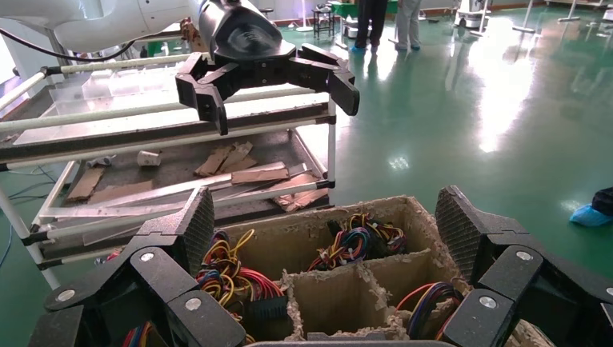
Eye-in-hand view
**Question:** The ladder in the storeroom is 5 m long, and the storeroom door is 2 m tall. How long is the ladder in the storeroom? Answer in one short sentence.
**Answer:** The ladder in the storeroom is 5 m long.

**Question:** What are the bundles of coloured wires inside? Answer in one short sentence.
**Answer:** The wires are inside a brown box with compartments.

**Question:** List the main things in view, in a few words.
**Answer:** Robot gripper, robot arm, divided box, coloured wires, rack, people's legs

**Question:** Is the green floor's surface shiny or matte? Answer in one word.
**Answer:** Shiny

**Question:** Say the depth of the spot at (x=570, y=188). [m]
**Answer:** 2.30

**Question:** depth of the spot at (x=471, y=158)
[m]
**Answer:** 2.64

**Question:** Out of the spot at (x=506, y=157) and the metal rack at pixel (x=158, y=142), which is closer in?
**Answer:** metal rack at pixel (x=158, y=142)

